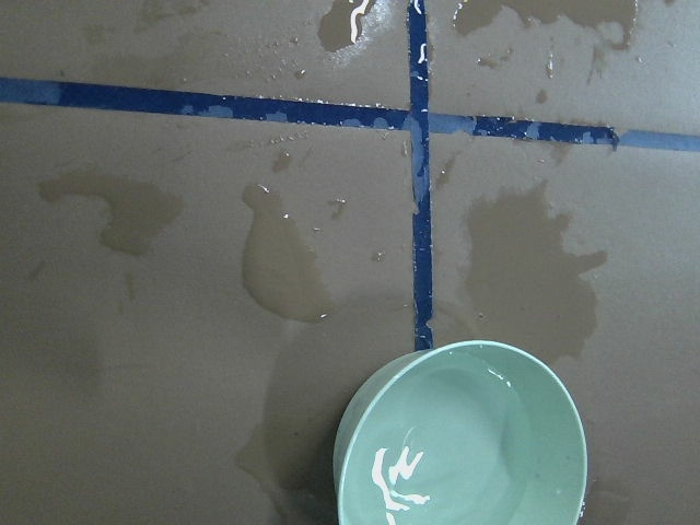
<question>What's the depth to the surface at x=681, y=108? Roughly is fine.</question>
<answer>The estimated depth of the surface at x=681, y=108 from the camera is 0.31 meters.</answer>
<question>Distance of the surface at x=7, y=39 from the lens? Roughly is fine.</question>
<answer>The estimated depth of the surface at x=7, y=39 from the camera is 0.19 meters.</answer>
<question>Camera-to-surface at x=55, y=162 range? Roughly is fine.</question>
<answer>From the viewpoint of this photo, the surface at x=55, y=162 is 0.20 meters away.</answer>
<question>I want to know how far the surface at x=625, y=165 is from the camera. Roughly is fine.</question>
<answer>The depth at the surface at x=625, y=165 is 0.29 meters.</answer>
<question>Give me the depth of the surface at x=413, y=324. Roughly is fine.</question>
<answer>Looking through the camera, the surface at x=413, y=324 is about 0.25 meters away.</answer>
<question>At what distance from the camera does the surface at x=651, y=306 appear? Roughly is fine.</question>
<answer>The distance from the camera to the surface at x=651, y=306 is 0.30 meters.</answer>
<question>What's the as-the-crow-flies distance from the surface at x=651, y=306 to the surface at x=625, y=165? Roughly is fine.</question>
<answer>From the surface at x=651, y=306 to the surface at x=625, y=165 it is 0.08 meters.</answer>
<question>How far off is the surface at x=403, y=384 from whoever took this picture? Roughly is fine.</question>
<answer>From where the picture was taken, the surface at x=403, y=384 is about 0.24 meters away.</answer>
